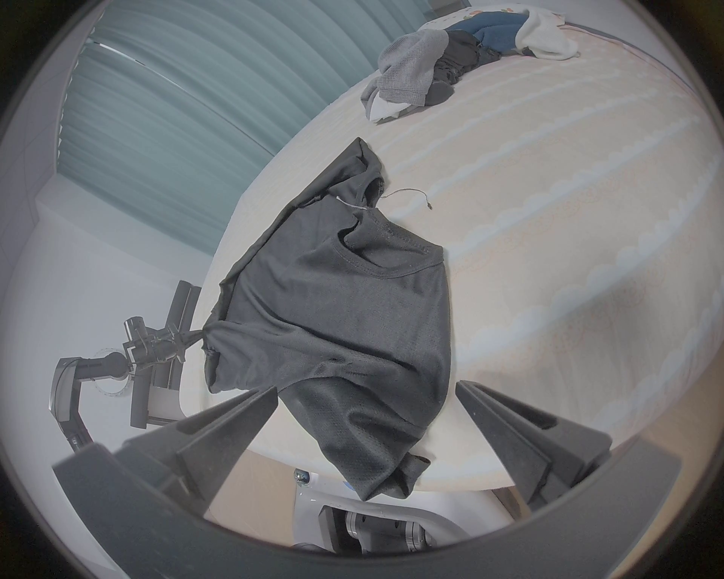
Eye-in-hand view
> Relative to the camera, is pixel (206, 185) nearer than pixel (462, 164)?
no
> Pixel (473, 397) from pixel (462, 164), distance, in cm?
21
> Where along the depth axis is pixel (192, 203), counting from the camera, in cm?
150
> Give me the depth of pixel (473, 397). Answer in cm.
7
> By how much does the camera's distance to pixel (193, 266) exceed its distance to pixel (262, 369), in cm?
172
